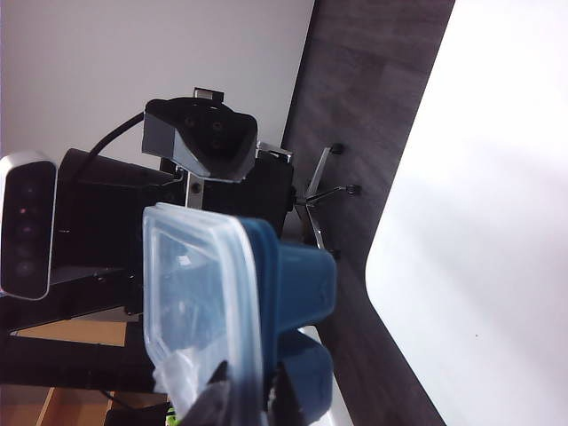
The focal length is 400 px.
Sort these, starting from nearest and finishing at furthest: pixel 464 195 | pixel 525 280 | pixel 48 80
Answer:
pixel 525 280 → pixel 464 195 → pixel 48 80

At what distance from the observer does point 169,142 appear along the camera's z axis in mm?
208

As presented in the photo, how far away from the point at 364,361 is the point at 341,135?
1.16 meters

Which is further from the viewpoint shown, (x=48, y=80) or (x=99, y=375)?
(x=48, y=80)

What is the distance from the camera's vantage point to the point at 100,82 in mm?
2499

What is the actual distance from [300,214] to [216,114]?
2.18 meters

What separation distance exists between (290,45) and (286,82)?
237mm

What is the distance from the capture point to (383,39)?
1.88m

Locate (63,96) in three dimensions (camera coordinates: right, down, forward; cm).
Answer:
(-137.8, -70.5, 247.7)

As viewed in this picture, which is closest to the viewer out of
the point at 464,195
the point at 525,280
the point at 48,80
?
the point at 525,280

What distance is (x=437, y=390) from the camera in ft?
1.23

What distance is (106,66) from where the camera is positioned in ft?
8.11

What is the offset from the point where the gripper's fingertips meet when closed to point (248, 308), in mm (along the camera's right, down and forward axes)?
(-1, -13, 7)

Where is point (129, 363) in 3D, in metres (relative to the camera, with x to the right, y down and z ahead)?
(-0.182, 0.172, 0.461)

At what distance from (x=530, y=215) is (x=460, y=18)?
224 mm

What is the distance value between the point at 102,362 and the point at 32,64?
2.53 m

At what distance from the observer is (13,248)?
0.19 metres

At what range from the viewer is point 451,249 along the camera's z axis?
0.38m

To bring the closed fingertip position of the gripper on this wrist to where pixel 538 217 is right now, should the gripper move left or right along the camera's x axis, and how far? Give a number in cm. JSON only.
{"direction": "right", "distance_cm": 19.2}

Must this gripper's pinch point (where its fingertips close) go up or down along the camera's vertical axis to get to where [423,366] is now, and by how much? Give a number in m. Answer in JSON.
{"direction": "down", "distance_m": 0.115}

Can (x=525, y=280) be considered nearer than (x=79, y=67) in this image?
Yes

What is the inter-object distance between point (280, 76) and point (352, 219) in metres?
1.37

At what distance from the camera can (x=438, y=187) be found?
409mm

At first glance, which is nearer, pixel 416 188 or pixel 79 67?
pixel 416 188

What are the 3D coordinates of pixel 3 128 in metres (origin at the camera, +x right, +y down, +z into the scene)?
(-1.739, -0.509, 2.465)

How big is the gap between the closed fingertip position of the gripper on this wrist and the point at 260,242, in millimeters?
31

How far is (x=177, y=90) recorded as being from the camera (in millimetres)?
2644
